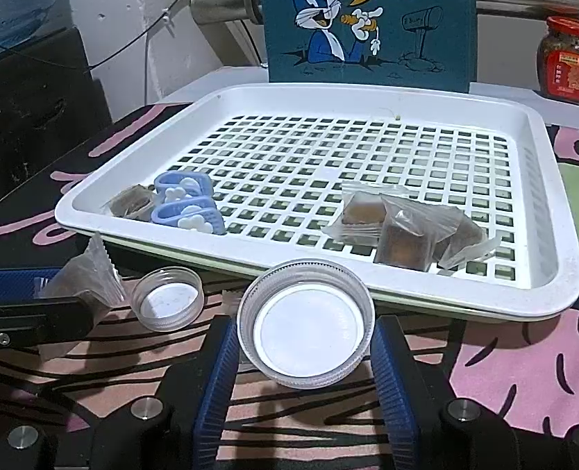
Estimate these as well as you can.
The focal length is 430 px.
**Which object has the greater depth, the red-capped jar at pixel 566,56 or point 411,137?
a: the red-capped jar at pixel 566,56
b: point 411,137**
a: the red-capped jar at pixel 566,56

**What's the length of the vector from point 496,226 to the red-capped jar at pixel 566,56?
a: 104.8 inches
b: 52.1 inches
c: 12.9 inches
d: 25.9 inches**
c: 12.9 inches

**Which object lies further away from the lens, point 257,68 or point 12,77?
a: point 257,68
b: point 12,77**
a: point 257,68

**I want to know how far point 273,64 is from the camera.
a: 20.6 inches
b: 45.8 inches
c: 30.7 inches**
a: 20.6 inches

